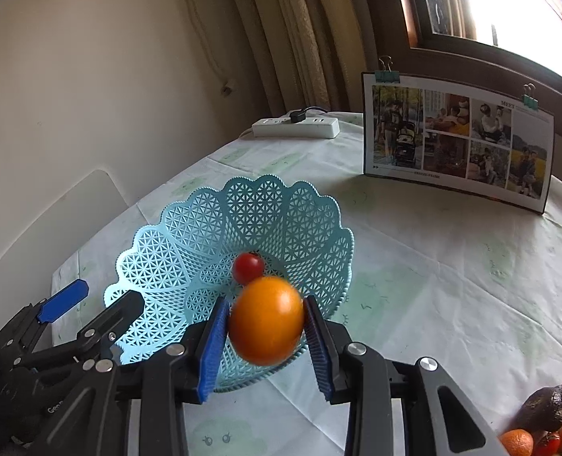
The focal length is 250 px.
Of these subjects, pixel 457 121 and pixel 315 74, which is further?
pixel 315 74

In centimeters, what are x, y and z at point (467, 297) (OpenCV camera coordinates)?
(16.3, 5.7, 16.0)

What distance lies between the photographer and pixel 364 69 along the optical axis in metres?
0.597

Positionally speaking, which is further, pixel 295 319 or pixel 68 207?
pixel 68 207

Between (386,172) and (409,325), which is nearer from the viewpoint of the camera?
(409,325)

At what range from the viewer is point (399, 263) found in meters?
0.205

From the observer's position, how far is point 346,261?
15.6 centimetres

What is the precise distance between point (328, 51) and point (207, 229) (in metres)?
0.659

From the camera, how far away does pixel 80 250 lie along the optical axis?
13.55 inches

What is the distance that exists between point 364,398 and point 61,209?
0.794 metres

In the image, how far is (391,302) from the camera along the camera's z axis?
0.179 m

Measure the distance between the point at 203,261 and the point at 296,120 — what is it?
341 mm

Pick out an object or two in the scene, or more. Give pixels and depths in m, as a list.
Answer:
- orange (266, 320): 0.094 m
- basket (173, 232): 0.253 m

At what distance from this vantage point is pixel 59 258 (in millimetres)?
513

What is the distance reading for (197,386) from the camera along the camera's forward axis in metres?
0.059

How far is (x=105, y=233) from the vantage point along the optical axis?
362mm

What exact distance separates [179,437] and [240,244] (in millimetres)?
226

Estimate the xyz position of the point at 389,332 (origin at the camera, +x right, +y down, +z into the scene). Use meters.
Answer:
(0.083, 0.078, 0.161)
